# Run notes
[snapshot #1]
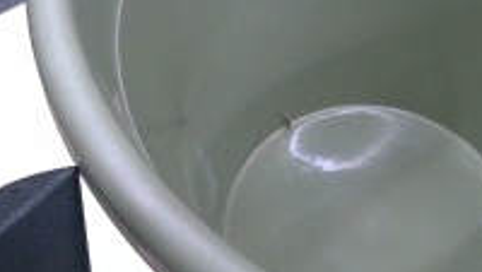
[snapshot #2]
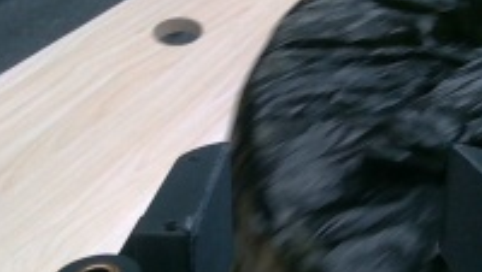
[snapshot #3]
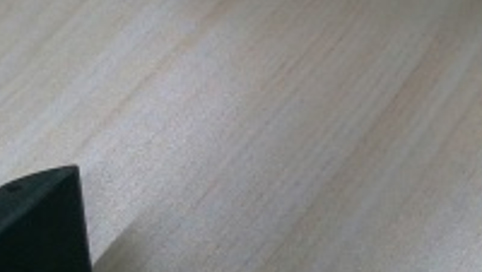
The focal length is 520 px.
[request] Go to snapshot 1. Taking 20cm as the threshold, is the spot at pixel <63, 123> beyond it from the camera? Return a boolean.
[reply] False
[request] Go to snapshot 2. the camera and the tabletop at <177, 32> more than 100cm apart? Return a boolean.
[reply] False
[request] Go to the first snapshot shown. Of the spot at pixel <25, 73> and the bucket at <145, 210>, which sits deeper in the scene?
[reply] spot at pixel <25, 73>
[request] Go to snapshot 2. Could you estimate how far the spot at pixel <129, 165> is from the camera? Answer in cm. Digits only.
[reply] 42.2
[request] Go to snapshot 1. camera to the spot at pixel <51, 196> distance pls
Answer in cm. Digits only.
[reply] 7.7
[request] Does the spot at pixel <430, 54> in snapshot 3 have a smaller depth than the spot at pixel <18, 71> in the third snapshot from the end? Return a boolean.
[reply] True
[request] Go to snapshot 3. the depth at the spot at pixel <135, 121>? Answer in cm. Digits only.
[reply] 11.8
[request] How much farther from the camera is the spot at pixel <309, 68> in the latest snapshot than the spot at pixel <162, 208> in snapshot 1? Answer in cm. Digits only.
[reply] 4.0
